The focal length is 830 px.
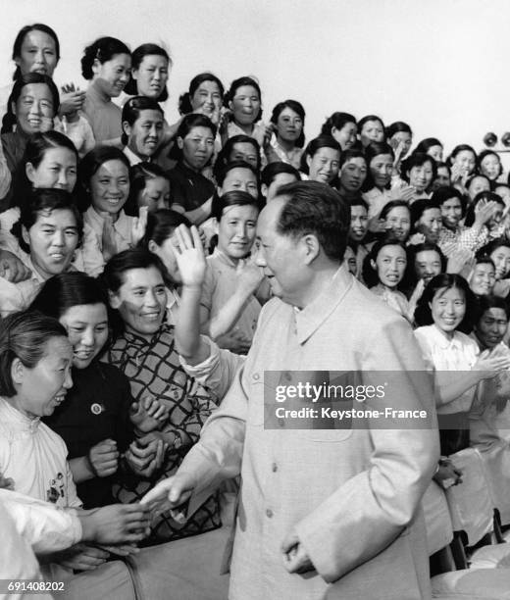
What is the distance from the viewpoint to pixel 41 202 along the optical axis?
2840mm

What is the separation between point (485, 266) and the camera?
17.1 ft

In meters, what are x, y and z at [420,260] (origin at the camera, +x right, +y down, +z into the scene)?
(0.97, -0.23, 4.89)

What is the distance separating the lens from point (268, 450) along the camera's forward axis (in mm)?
1754

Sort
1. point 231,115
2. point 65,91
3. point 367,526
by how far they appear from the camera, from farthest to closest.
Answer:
1. point 231,115
2. point 65,91
3. point 367,526

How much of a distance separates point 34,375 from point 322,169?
3314 millimetres

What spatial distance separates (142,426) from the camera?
240cm

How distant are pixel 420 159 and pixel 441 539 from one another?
387cm

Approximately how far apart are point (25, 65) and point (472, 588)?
2.91 meters

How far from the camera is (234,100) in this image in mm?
5129

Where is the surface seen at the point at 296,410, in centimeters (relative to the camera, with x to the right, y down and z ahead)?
(9, 23, 173)

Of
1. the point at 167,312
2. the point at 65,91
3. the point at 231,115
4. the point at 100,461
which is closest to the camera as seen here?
the point at 100,461

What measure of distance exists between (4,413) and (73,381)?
304mm

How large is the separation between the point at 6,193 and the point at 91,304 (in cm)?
114

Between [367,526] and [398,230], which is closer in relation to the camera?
[367,526]

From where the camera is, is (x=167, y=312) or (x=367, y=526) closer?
(x=367, y=526)

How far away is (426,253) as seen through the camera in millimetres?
4875

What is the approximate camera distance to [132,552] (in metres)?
2.14

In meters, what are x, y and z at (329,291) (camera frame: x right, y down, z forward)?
(0.16, -0.02, 1.76)

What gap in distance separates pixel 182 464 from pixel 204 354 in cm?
77

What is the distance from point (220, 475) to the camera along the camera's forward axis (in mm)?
1837

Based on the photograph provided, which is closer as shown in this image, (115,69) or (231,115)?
(115,69)

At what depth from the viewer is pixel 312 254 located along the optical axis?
1768 mm
